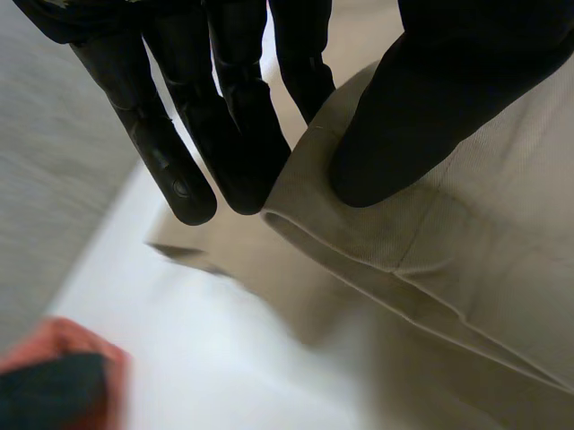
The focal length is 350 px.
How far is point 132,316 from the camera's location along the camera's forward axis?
39.1cm

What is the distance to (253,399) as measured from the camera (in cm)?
24.6

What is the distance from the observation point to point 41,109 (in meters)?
0.59

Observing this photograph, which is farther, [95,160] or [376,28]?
[95,160]

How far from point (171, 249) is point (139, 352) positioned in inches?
4.72

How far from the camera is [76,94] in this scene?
628mm

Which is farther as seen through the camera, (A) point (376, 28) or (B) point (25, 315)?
(B) point (25, 315)

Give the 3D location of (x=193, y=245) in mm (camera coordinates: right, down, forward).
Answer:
(-105, 30, 391)

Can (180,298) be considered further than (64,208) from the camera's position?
No

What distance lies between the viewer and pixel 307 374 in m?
0.23

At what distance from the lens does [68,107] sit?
0.62 meters

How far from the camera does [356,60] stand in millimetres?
378

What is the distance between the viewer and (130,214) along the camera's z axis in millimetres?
580

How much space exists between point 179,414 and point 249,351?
7.6cm

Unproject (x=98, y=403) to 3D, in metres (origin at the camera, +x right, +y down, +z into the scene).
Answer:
(-0.158, 0.155, 0.291)

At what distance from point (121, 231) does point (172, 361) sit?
0.32m

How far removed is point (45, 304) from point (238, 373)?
19.61 inches

